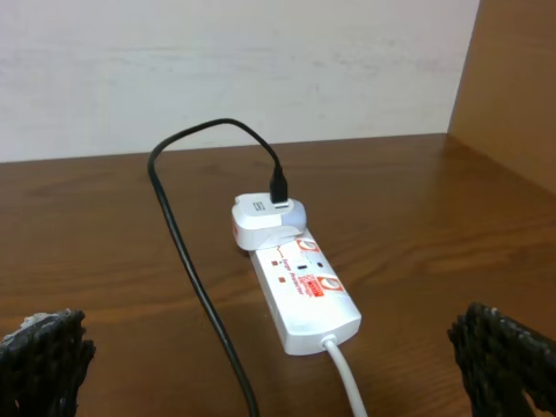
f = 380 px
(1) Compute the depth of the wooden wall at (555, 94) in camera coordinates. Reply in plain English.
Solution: From the look of it, the wooden wall at (555, 94) is 52.4 centimeters from the camera.
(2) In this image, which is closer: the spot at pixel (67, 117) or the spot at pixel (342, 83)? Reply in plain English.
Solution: Depth-wise, of the spot at pixel (67, 117) and the spot at pixel (342, 83), the nearer is the spot at pixel (67, 117).
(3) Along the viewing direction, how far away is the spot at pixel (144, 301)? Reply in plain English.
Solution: From the look of it, the spot at pixel (144, 301) is 32.2 centimeters from the camera.
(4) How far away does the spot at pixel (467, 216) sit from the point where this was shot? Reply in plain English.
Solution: The distance from the camera to the spot at pixel (467, 216) is 47.5 centimeters.
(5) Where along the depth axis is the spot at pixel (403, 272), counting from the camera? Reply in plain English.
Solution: The scene depth at the spot at pixel (403, 272) is 37.5 centimeters.
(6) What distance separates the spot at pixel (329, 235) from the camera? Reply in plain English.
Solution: The picture puts the spot at pixel (329, 235) at a depth of 42.3 centimeters.
